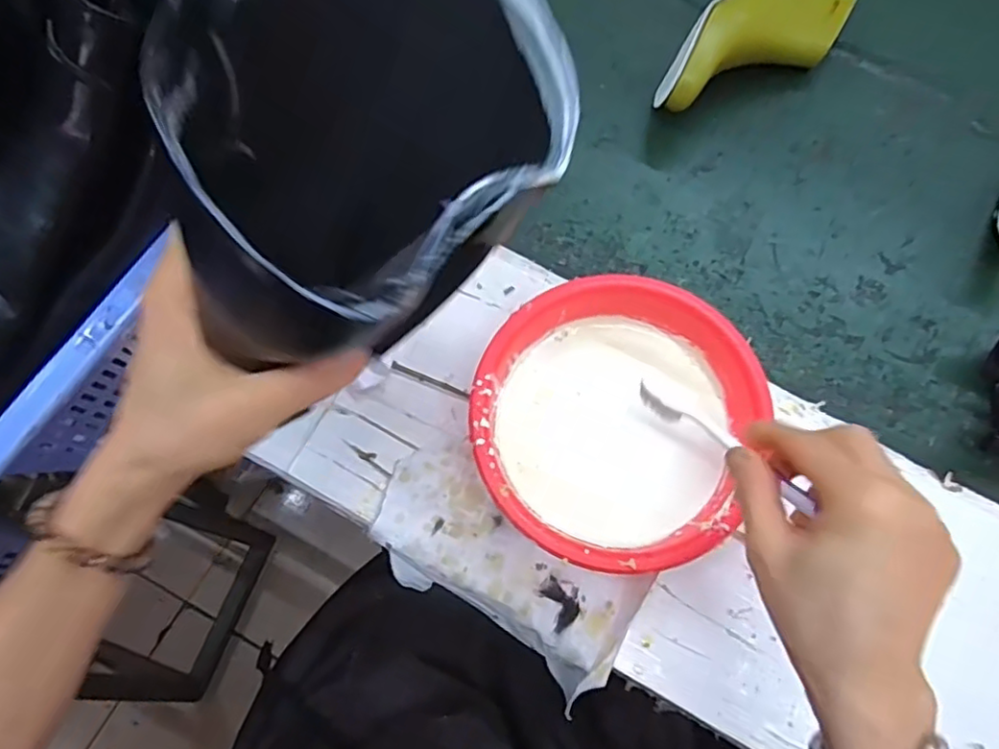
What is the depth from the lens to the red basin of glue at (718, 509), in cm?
44.1
